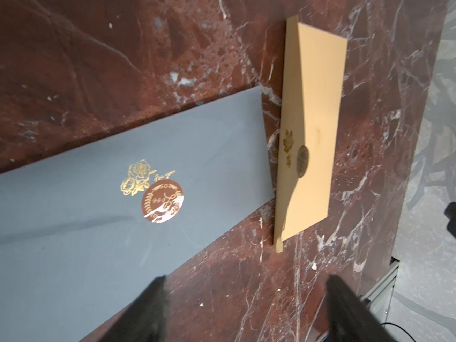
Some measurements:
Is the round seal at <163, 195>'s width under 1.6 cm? No.
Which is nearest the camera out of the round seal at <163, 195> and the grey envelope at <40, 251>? The closer one is the grey envelope.
